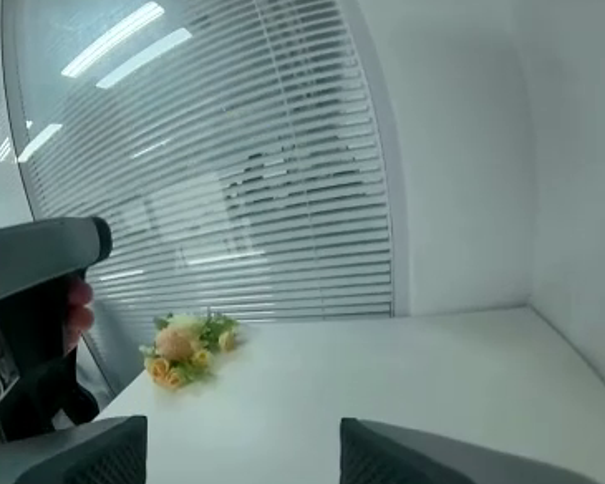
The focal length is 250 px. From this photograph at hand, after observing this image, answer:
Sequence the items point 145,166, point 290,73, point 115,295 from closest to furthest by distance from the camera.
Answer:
point 290,73 < point 145,166 < point 115,295

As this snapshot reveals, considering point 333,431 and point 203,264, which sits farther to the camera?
point 203,264

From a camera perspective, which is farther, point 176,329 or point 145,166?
point 145,166

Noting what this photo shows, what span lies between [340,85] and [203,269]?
1.711ft

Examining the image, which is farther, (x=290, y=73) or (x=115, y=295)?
(x=115, y=295)

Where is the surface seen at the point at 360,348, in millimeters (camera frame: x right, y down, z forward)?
(112, 189, 435)

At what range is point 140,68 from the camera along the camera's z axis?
50.4 cm

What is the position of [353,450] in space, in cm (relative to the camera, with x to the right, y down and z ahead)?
(2.3, 7.3, 7.3)

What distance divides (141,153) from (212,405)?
609 mm

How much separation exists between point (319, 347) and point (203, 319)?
25.4 centimetres

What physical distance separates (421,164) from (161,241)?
0.628 metres

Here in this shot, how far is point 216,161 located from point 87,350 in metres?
0.929

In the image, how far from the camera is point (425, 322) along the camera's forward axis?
1.612ft

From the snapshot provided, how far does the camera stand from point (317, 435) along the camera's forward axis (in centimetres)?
25.8

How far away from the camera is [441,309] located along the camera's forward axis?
1.744ft

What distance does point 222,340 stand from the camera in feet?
1.541

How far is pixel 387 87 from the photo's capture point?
46.4 cm

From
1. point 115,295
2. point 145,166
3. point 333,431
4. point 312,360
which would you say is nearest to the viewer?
point 333,431

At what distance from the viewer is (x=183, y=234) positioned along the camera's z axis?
0.592 metres

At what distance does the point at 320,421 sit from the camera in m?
0.280

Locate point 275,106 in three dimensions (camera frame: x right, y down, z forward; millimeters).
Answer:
(-45, -285, 515)

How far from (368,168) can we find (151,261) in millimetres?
595

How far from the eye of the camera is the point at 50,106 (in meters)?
0.534
